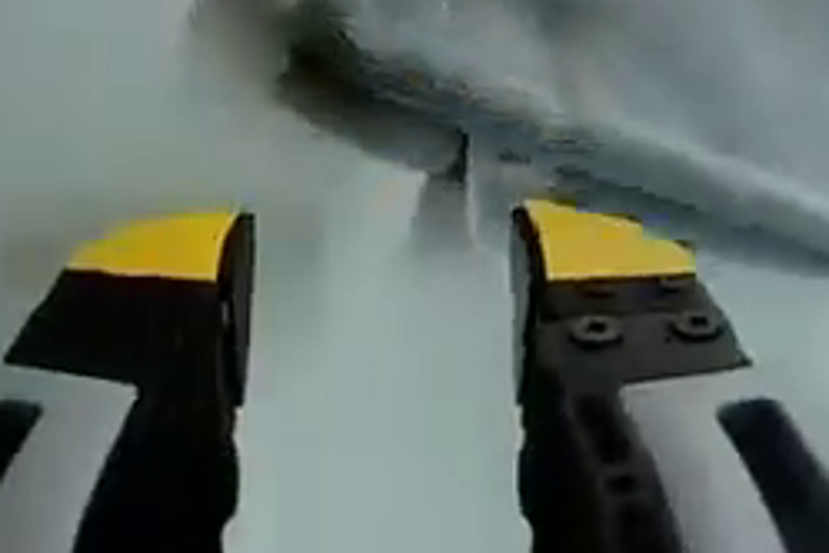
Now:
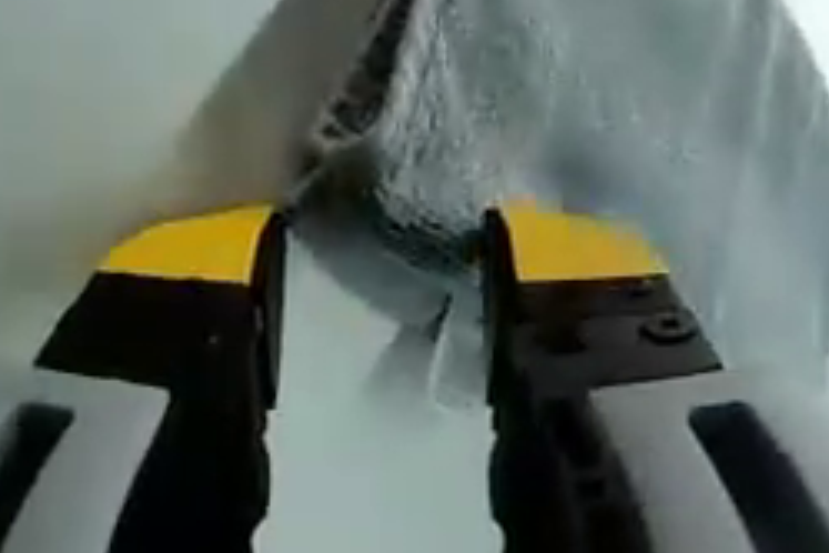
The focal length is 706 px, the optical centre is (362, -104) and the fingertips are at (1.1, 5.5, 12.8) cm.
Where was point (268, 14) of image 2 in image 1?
out of view
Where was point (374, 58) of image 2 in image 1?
out of view
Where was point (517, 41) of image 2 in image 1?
out of view
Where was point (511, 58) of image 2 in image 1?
out of view
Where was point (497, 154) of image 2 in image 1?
out of view
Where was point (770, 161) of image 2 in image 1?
out of view
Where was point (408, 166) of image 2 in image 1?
[370, 5]
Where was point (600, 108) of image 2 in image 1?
out of view
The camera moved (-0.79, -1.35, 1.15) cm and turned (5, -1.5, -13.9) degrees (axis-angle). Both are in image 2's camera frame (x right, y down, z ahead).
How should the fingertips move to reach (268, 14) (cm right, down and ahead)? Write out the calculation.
Same point in image 1: out of view, so can't triangulate
Estimated depth ≈ 13.4 cm
Right of the camera = (x - centre x) * depth / focal length = (268 - 362) * 13.4 / 706 = -1.8 cm
Down from the camera = (y - centre y) * depth / focal length = (14 - (-104)) * 13.4 / 706 = 2.2 cm
Offset = (right, down, depth) - fingertips = (-1.8, 2.2, 13.4) - (1.1, 5.5, 12.8) = (-2.9, -3.3, 0.6) cm
Between the fingers? no
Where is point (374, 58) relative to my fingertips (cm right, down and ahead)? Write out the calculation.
Same point in image 1: out of view, so can't triangulate
Estimated depth ≈ 13.8 cm
Right of the camera = (x - centre x) * depth / focal length = (374 - 362) * 13.8 / 706 = 0.2 cm
Down from the camera = (y - centre y) * depth / focal length = (58 - (-104)) * 13.8 / 706 = 3.2 cm
Offset = (right, down, depth) - fingertips = (0.2, 3.2, 13.8) - (1.1, 5.5, 12.8) = (-0.9, -2.3, 1.0) cm
Between the fingers? no
